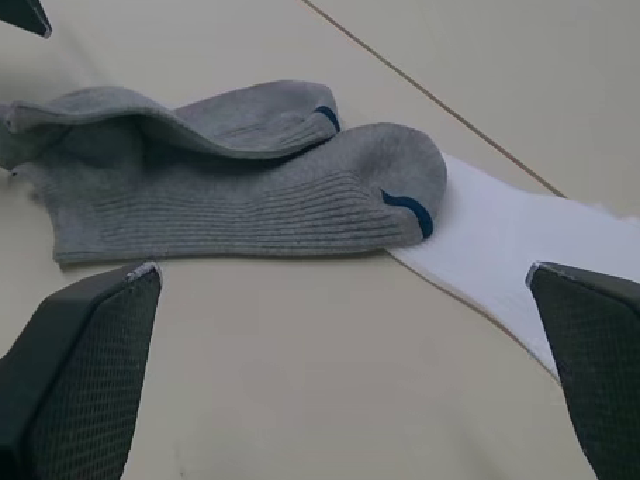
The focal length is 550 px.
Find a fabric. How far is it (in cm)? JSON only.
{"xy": [138, 179], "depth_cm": 25.8}
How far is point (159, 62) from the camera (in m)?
0.36
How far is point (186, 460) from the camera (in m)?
0.16
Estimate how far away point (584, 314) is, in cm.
8.5
